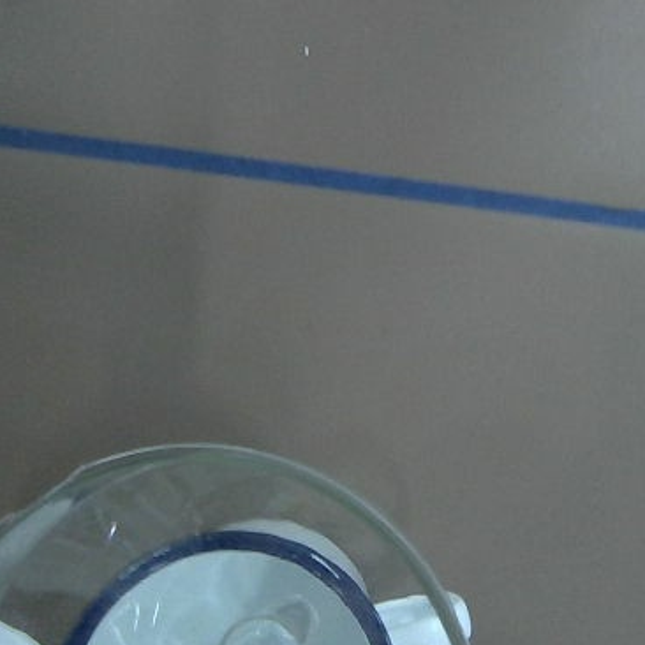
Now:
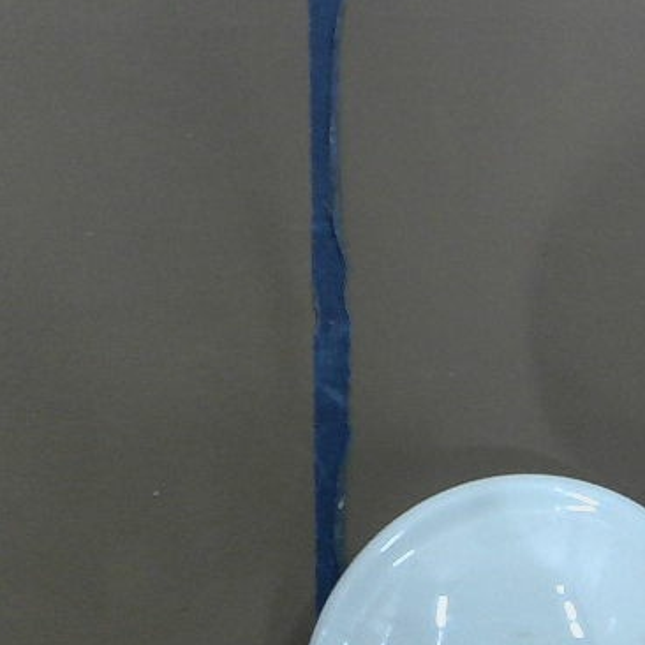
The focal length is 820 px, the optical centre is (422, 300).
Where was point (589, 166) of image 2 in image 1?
[71, 419]
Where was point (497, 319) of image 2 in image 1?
out of view
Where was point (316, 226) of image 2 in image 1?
out of view
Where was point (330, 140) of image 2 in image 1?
out of view
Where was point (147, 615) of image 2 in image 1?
out of view
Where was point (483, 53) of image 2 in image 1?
[21, 340]
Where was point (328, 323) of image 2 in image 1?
out of view
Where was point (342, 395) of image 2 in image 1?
out of view
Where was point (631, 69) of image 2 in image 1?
[111, 362]
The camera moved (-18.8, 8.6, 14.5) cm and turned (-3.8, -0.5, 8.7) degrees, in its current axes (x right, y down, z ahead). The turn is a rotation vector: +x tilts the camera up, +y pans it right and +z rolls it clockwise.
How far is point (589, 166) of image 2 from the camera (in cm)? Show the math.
Match in image 1: (71, 419)
Lens distortion: small
Without the rotation = (71, 419) rotated by (3.8, 0.5, -8.7) degrees = (100, 414)
Parallax in x = 100 − 589 = -489 px
Pixels from centre = 100 − 422 = -322 px
Depth = (focal length × move right − pixels from centre × move ahead) ÷ parallax = (820 × (-18.8) − (-322) × 14.5) ÷ (-489) = (-15416 − (-4669)) ÷ (-489) = -10747 ÷ (-489) = 22.0 cm
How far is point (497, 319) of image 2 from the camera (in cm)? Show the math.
Match in image 1: out of view, so can't triangulate
Estimated depth ≈ 21.4 cm
